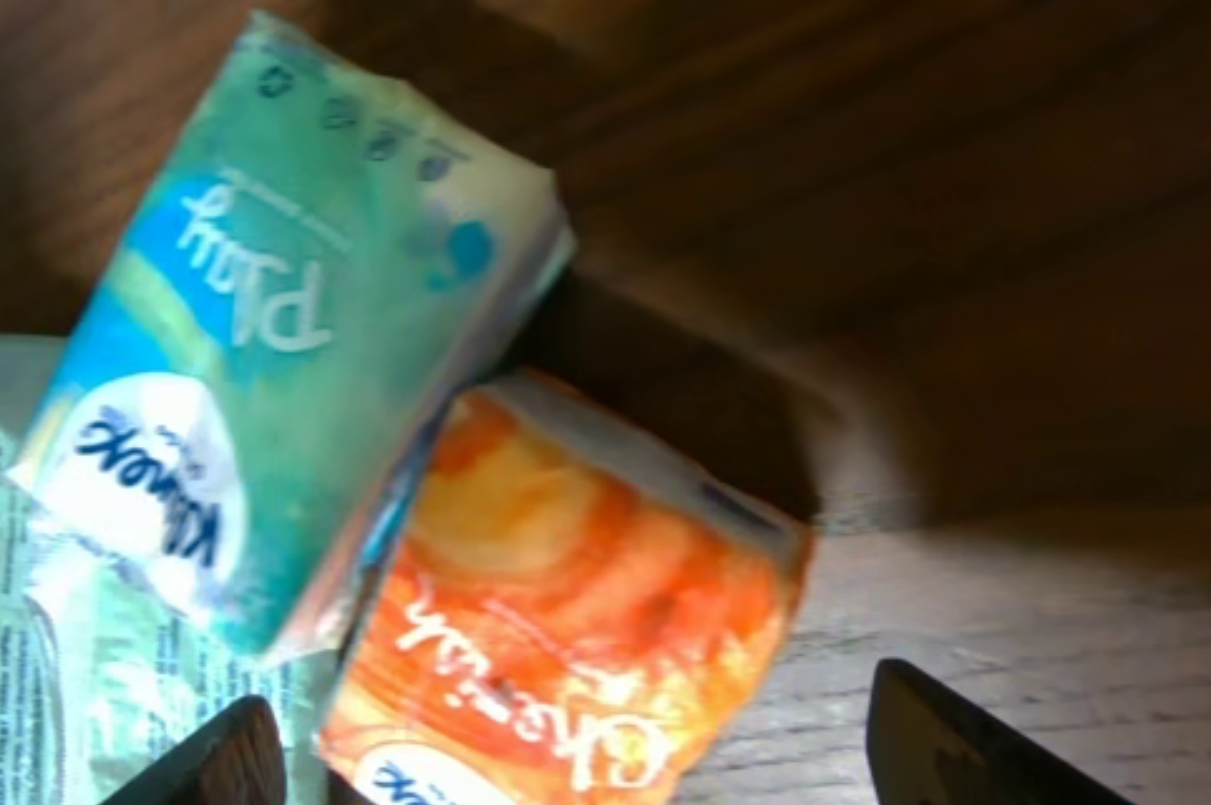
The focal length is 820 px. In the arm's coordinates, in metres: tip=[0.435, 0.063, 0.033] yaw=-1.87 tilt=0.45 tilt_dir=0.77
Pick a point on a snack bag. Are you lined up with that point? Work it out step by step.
Snack bag: at (587, 599)
Spot straight below the gripper: (587, 695)
Gap right in the picture ≈ -0.001 m
Gap up in the picture ≈ 0.012 m
Picture right, in the arm's axes = (cos(yaw), sin(yaw)) = (cos(-1.87), sin(-1.87)) = (-0.295, -0.956)
Picture up, in the arm's axes = (-sin(yaw), cos(yaw)) = (0.956, -0.295)
Move = gap right × picture right + gap up × picture up = -0.001 × (-0.295, -0.956) + 0.012 × (0.956, -0.295) = (0.012, -0.003) m
Target = tip + move = (0.435, 0.063) + (0.012, -0.003) = (0.447, 0.060) m
Distance to move = √(0.012² + (-0.003)²) = 0.012 m
Lined up (within 0.02 m)? 0.012 < 0.02, so yes
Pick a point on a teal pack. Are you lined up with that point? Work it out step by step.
Teal pack: at (94, 677)
Spot straight below the gripper: (587, 695)
Gap right in the picture ≈ -0.089 m
Gap up in the picture ≈ -0.015 m, ignoring height (the point only appears above the landing spot because of the viewpoint)
Picture right, in the arm's axes = (cos(yaw), sin(yaw)) = (cos(-1.87), sin(-1.87)) = (-0.295, -0.956)
Picture up, in the arm's axes = (-sin(yaw), cos(yaw)) = (0.956, -0.295)
Move = gap right × picture right + gap up × picture up = -0.089 × (-0.295, -0.956) + (-0.015) × (0.956, -0.295) = (0.012, 0.090) m
Target = tip + move = (0.435, 0.063) + (0.012, 0.090) = (0.447, 0.153) m
Distance to move = √(0.012² + 0.090²) = 0.091 m
Lined up (within 0.02 m)? 0.091 ≥ 0.02, so no
